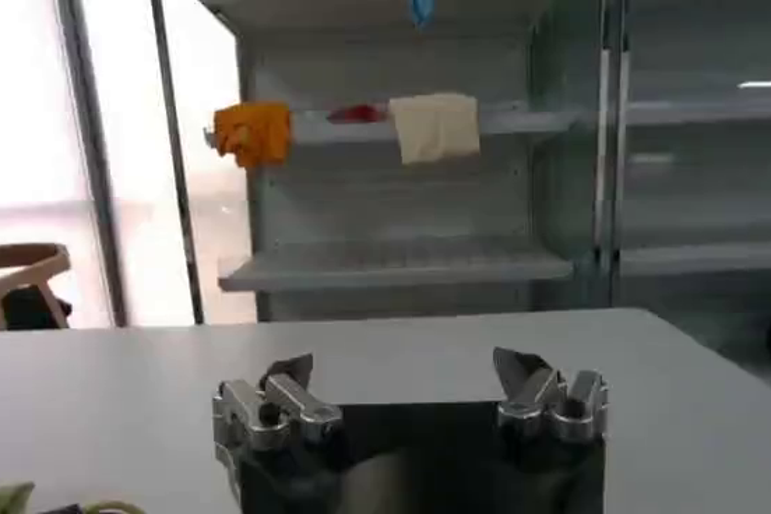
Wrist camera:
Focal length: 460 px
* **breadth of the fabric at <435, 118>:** 19.1 centimetres.
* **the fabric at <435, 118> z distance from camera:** 109.3 centimetres.
